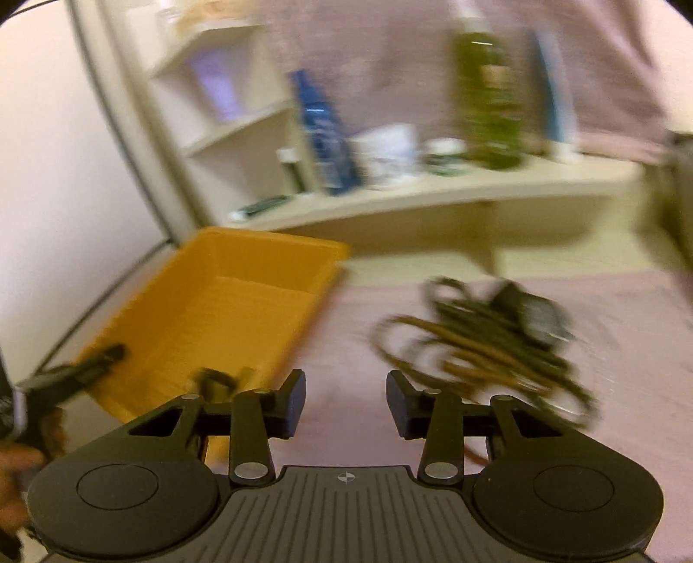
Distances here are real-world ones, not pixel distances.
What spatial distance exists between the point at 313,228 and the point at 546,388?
1.191ft

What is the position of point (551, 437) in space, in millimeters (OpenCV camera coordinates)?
(52, 35, 64)

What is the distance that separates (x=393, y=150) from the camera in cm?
29.2

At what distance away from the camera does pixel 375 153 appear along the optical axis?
29.7 centimetres

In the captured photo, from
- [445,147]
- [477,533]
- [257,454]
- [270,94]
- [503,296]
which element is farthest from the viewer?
[270,94]

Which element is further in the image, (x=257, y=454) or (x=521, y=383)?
(x=521, y=383)

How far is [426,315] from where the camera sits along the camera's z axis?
0.295 meters

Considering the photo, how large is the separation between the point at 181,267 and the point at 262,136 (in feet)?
0.694

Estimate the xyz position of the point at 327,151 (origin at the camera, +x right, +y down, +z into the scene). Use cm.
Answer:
(-1.8, -15.9, 32.5)

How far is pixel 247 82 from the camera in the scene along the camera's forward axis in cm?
34.8

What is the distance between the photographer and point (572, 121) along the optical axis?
0.751ft

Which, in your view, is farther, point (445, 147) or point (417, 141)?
point (417, 141)

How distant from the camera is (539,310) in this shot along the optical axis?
22.2cm

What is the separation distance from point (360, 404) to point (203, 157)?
1.198ft

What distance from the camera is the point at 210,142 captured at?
331mm

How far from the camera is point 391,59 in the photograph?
268 millimetres

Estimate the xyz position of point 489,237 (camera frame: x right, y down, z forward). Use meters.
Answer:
(0.141, -0.059, 0.289)

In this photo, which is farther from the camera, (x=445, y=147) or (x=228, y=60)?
(x=228, y=60)

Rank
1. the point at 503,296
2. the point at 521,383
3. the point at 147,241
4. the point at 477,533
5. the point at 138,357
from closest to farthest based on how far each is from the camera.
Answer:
the point at 477,533, the point at 521,383, the point at 503,296, the point at 138,357, the point at 147,241

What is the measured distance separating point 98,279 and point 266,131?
371 millimetres

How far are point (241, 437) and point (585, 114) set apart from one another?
374 mm

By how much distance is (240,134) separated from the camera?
0.412m

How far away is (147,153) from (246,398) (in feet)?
1.815
